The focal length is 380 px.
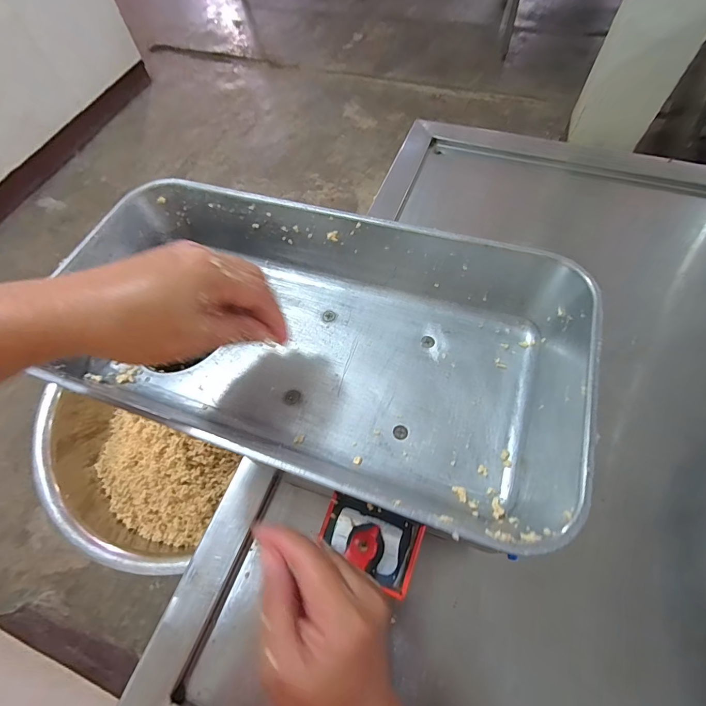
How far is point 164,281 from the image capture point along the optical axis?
196 millimetres

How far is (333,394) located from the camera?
0.987ft

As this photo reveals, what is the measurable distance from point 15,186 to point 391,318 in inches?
108.00

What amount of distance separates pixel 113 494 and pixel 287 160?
205.2 cm

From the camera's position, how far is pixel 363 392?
0.983 ft

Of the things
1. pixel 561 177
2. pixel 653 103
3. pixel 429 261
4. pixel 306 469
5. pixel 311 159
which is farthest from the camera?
pixel 311 159

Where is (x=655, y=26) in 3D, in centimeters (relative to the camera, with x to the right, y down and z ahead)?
(118.7, -128.4, 147.8)

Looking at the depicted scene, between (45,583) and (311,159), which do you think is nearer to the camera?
(45,583)

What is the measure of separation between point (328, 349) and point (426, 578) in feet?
1.006

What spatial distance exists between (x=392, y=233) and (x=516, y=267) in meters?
0.099

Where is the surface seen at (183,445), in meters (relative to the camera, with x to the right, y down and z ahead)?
(-0.280, 0.153, 0.620)

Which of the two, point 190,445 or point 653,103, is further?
point 653,103

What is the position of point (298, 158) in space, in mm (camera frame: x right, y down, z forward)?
(-321, -1155, 2234)

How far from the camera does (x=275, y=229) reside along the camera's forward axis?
0.338 metres

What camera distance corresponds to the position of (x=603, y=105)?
1.726m

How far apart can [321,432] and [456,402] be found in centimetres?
10.6

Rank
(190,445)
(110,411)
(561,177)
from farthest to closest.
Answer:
1. (110,411)
2. (561,177)
3. (190,445)

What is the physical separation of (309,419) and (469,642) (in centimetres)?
32.2

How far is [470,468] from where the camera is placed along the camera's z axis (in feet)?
0.870

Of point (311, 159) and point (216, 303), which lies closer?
point (216, 303)

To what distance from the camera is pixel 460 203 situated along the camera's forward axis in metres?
0.772

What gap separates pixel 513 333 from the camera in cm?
31.1

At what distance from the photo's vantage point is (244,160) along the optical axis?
7.497 ft
